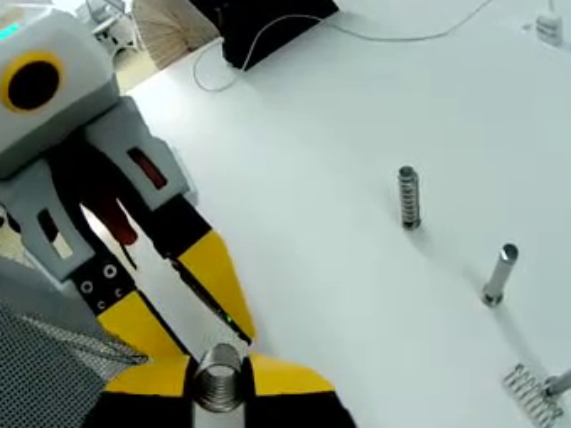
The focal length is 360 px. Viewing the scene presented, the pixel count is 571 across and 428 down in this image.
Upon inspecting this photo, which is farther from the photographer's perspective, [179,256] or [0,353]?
[0,353]

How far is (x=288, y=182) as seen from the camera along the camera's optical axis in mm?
341

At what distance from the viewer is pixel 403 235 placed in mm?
265

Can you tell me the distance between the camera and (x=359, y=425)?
0.190 metres

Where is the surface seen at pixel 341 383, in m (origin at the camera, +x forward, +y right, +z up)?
(0.212, 0.040, -0.110)

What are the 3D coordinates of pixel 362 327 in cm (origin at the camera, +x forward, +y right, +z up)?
(23.1, 5.5, -7.7)

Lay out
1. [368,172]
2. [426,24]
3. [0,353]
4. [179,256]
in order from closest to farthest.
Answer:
[179,256] → [0,353] → [368,172] → [426,24]

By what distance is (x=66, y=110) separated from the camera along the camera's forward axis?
0.123 m

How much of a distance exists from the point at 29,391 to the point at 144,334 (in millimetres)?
184

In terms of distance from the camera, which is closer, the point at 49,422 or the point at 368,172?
the point at 49,422

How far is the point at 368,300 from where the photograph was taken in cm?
24.2

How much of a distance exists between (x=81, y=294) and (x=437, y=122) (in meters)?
0.331

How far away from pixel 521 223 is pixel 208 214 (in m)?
0.287

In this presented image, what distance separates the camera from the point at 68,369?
0.780 feet

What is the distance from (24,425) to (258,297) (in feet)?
0.709

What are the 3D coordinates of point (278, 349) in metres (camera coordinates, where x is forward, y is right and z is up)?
(0.240, -0.002, -0.096)

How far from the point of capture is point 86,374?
25.1cm

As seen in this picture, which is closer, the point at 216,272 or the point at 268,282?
the point at 216,272

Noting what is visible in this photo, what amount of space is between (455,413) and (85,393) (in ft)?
0.927

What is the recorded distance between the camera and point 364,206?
29.4 cm

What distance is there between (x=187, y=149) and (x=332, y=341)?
31.1 cm

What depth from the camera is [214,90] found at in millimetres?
519

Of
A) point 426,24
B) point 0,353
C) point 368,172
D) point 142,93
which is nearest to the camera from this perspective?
point 0,353
